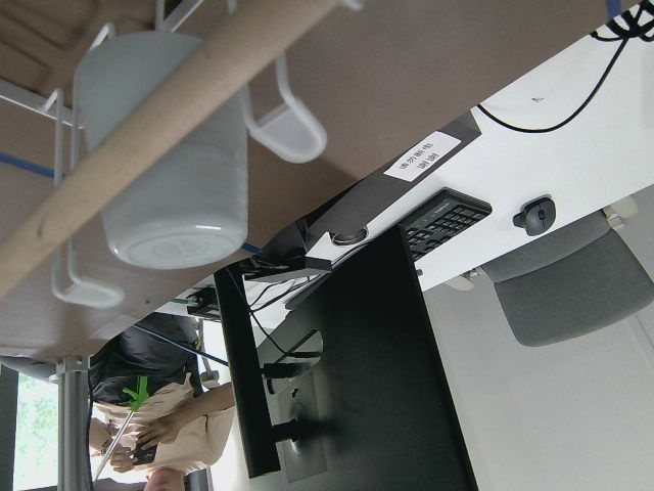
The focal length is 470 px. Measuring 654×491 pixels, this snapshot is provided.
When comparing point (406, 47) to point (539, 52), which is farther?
point (539, 52)

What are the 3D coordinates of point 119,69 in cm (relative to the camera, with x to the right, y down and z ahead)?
(-7.9, -6.6, 17.9)

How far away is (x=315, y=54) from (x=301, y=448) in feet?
1.61

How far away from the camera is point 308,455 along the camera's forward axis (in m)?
0.60

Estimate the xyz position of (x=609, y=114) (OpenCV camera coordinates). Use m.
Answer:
(0.402, -0.185, 0.673)

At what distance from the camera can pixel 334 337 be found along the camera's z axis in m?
0.58

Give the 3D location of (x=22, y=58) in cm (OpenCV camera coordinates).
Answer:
(-18.2, -11.0, 28.0)

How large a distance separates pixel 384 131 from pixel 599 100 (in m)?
0.39

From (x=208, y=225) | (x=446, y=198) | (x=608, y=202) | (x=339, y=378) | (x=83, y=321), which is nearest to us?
(x=208, y=225)

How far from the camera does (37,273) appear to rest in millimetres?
489

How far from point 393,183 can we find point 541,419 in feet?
6.40

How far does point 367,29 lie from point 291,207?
21.0 cm

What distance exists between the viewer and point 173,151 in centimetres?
18.0

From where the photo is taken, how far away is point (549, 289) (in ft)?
5.24

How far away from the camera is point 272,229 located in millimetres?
518

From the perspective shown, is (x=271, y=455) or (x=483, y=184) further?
(x=483, y=184)

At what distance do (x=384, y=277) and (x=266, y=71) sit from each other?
10.45 inches

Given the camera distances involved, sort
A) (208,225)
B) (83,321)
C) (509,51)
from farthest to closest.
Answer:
(83,321) > (509,51) > (208,225)

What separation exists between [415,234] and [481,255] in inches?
11.29

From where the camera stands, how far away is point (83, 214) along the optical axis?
0.465 ft

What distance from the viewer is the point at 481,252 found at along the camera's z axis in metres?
1.03

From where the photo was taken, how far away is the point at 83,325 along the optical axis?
625mm

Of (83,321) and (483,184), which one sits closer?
(83,321)
